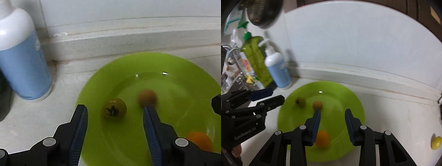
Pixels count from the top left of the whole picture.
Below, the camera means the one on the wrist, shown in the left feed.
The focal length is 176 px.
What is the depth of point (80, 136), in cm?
9.7
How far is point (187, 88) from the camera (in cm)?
25.1
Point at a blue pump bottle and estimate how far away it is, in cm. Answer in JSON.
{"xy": [17, 53], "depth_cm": 16.4}
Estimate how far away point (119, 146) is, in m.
0.195
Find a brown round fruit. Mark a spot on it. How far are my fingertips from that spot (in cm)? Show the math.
Where the fingertips would meet: at (115, 110), depth ≈ 13.1 cm
Brown round fruit: at (147, 96), depth ≈ 22.8 cm
Ahead = object depth − fingertip depth = 22.8 − 13.1 = 9.7 cm
Right of the fingertips ≈ 4.3 cm
Down from the fingertips ≈ 0.7 cm
Distance = √(ahead² + right² + down²) = √(9.7² + 4.3² + 0.7²) = 10.6 cm
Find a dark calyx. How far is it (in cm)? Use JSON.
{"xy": [113, 110], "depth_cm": 20.2}
